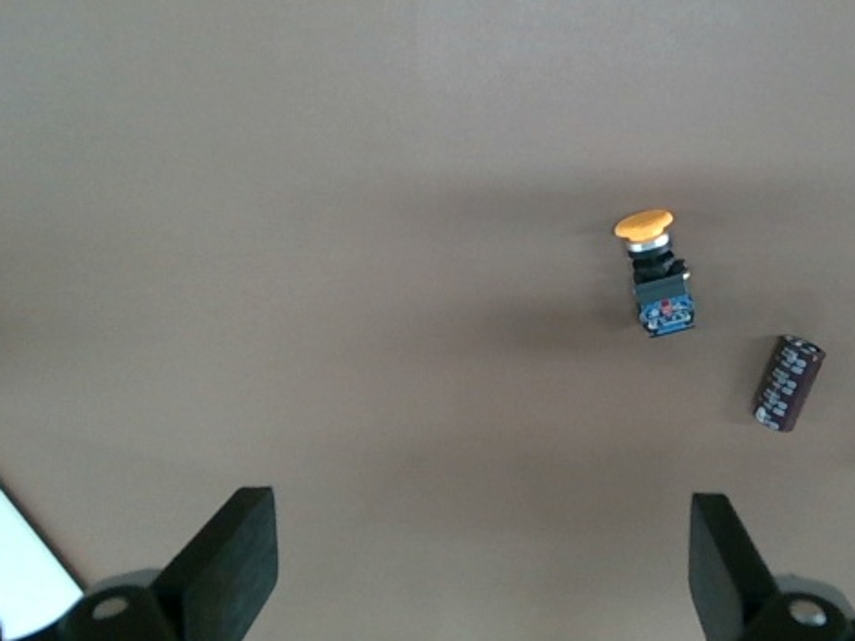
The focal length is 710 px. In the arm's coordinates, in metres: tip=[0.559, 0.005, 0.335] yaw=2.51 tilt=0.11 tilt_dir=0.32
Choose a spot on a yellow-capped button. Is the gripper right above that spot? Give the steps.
Yellow-capped button: pixel (643, 227)
Spot straight below the gripper: (546, 239)
Offset right in the image: about 0.064 m
Offset up in the image: about 0.012 m
Image right, in the arm's axes = (cos(yaw), sin(yaw)) = (cos(2.51), sin(2.51)) = (-0.807, 0.590)
Image up, in the arm's axes = (-sin(yaw), cos(yaw)) = (-0.590, -0.807)
Move = offset right * image right + offset up * image up = 0.064 * (-0.807, 0.590) + 0.012 * (-0.590, -0.807) = (-0.059, 0.028) m
New position = tip + move = (0.559, 0.005) + (-0.059, 0.028) = (0.500, 0.033) m
Distance to move = sqrt((-0.059)^2 + 0.028^2) = 0.065 m
Lined up (within 0.02 m)? 0.065 >= 0.02, so no
